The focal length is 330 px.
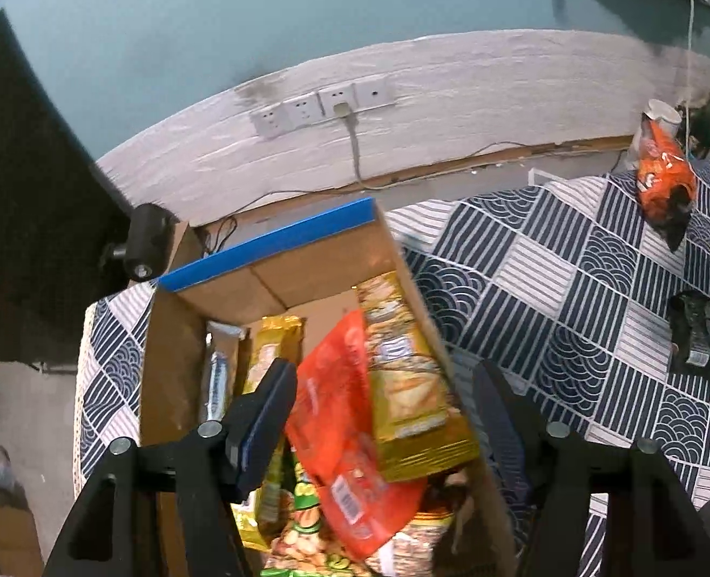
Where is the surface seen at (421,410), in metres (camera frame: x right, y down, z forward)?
(0.031, 0.059, 0.149)

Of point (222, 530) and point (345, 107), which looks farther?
point (345, 107)

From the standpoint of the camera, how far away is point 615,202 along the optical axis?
0.30 m

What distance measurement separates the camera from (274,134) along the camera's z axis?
2.460 feet

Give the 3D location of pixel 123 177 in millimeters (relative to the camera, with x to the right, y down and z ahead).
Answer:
(-690, -313, 761)

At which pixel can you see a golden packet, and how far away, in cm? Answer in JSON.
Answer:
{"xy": [412, 388], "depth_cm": 16.3}

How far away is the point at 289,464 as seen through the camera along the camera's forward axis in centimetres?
24.2

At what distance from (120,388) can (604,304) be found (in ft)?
1.96

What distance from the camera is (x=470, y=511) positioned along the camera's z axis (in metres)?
0.20

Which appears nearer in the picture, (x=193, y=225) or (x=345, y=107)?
(x=345, y=107)

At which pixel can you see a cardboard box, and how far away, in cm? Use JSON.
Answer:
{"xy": [277, 285], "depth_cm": 31.9}

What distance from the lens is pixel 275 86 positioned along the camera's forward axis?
0.64 metres

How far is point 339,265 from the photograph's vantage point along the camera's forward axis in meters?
0.31

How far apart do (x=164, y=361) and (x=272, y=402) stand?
221mm

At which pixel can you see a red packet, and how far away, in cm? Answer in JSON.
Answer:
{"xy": [335, 415], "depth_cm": 19.2}

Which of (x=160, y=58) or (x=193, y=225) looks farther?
(x=193, y=225)

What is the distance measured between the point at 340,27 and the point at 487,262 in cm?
58.6

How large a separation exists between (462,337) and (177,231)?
0.92 metres

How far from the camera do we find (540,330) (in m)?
0.27

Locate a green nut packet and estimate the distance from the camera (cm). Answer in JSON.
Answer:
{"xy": [308, 544], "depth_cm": 16.9}

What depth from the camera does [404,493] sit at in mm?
162

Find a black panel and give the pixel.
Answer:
(17, 183)
